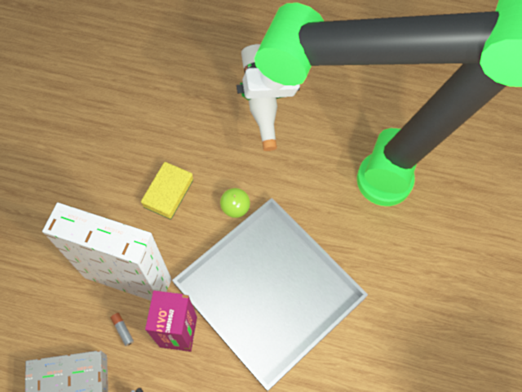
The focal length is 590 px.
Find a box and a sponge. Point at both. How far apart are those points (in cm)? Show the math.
Box: at (108, 251), depth ≈ 102.4 cm
Sponge: at (167, 190), depth ≈ 135.2 cm
Gap across the image ≈ 11.9 cm
Depth gap = 135.2 - 102.4 = 32.8 cm
Distance = sqrt(gap across the image^2 + depth gap^2) = sqrt(11.9^2 + 32.8^2) = 34.9 cm
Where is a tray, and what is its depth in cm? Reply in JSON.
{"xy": [269, 292], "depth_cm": 129.0}
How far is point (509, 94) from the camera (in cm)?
151.2
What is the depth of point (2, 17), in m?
1.593
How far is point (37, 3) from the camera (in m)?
1.614
